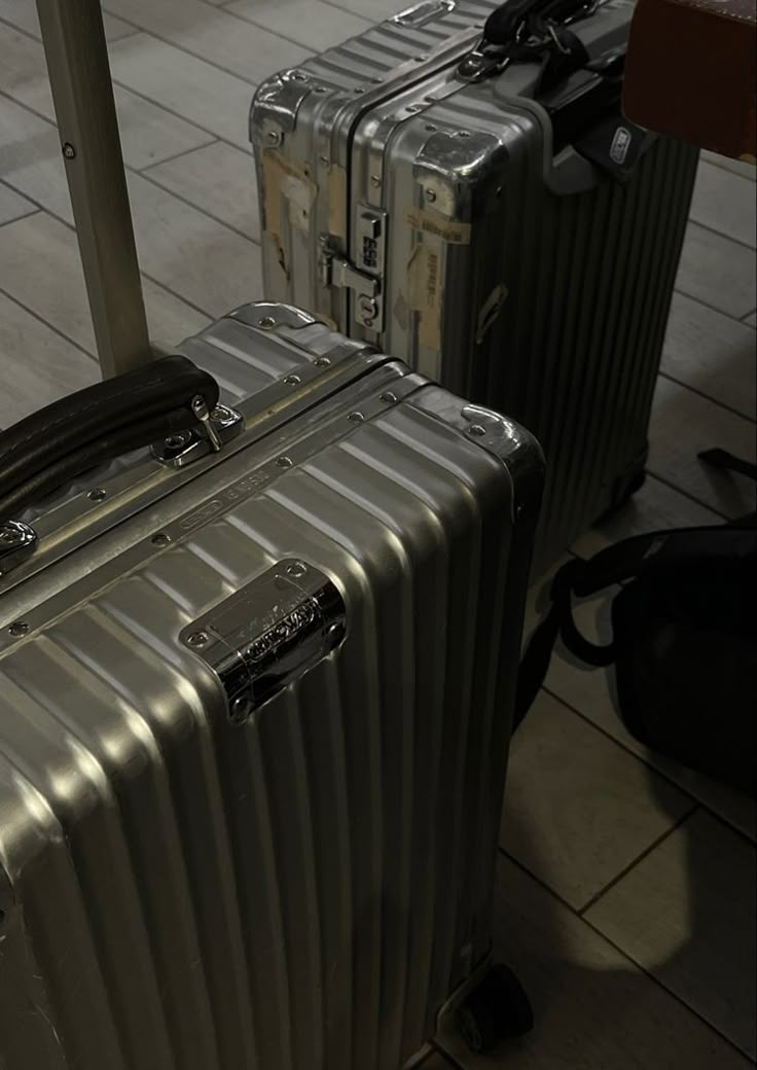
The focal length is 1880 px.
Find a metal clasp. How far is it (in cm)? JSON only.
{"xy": [361, 266], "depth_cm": 123.4}
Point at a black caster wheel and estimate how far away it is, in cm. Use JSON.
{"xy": [495, 1011], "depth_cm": 121.4}
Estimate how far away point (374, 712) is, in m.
0.940
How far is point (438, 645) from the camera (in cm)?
96.2
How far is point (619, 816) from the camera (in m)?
1.375
